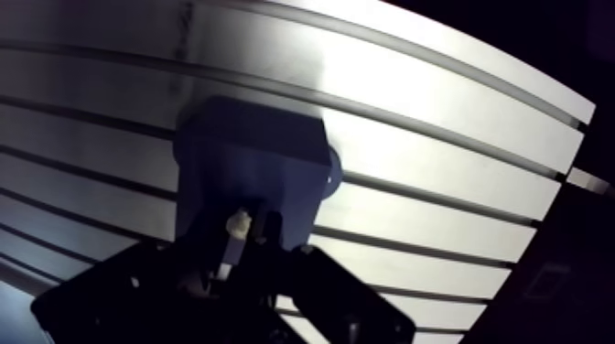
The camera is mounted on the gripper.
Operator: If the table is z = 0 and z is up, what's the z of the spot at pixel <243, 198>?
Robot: 7.3 centimeters
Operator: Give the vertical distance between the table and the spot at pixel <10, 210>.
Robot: 0.0 centimeters
